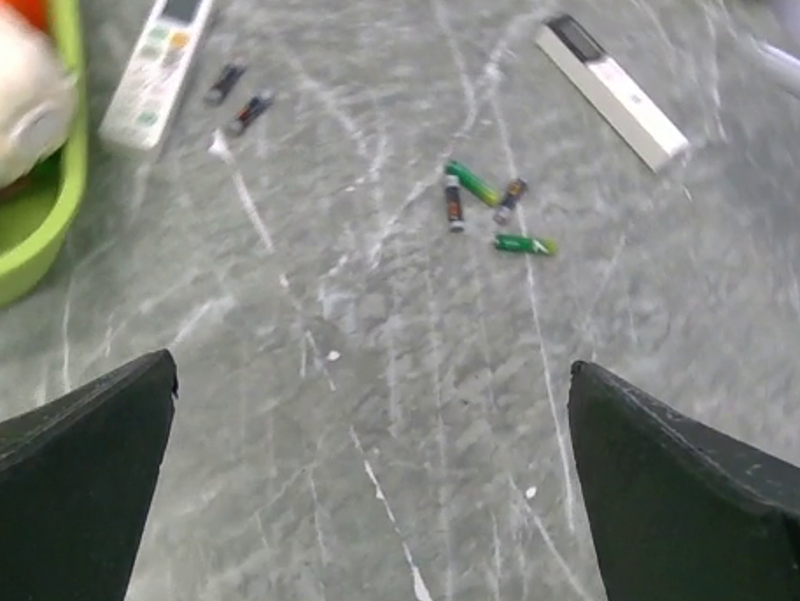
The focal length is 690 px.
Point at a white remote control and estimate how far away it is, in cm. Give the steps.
Pixel: (153, 81)
Edges: (132, 53), (185, 75)
Apparent size = sqrt((185 - 132)^2 + (75 - 53)^2) = 57 px
Actual size: about 3.7 cm
Depth = focal length * actual size / apparent size = 690 * 3.7 / 57 = 44.8 cm
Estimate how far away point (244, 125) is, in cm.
46.0
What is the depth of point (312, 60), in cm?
50.7
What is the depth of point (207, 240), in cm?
42.1
